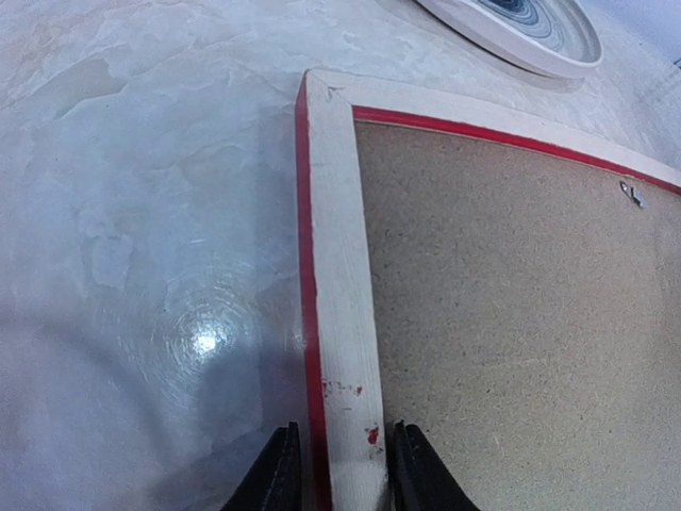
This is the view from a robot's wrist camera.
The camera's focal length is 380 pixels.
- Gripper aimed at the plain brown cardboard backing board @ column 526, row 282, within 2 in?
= no
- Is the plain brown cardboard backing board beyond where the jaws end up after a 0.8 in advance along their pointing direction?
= yes
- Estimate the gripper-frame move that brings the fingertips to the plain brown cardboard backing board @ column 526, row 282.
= 2.6 in right, 0.9 in up, 1.9 in forward
